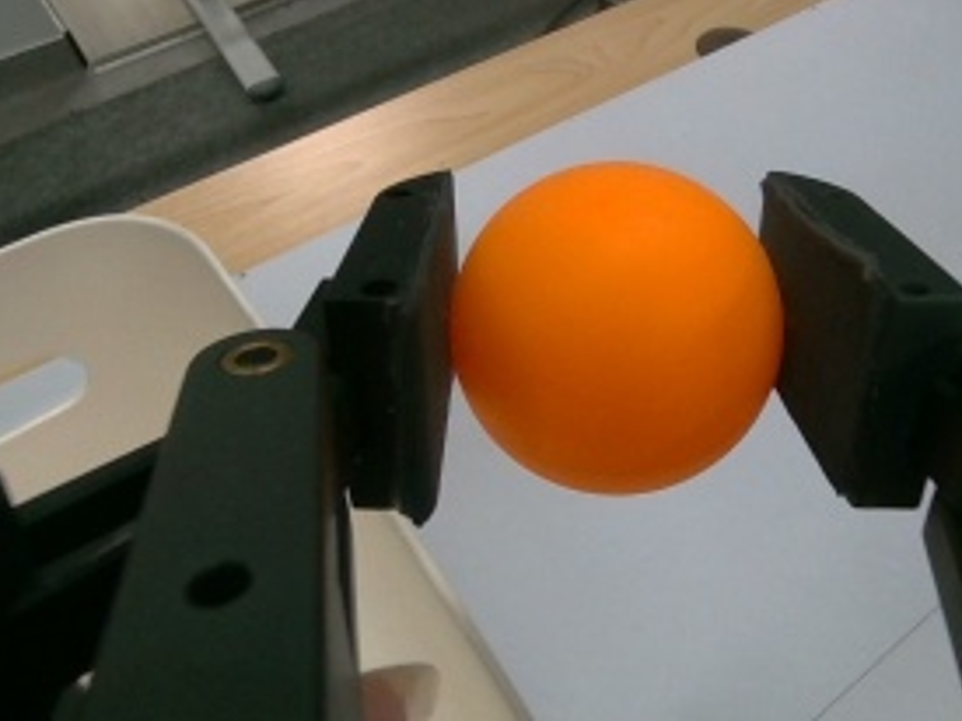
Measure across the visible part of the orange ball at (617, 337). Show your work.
True size ~ 4.6 cm
Endpoints: (617, 162), (617, 491)
Size in the image = 491 - 162 = 329 px
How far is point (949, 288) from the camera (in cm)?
8.3
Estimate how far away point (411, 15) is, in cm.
169.6
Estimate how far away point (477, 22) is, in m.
1.679
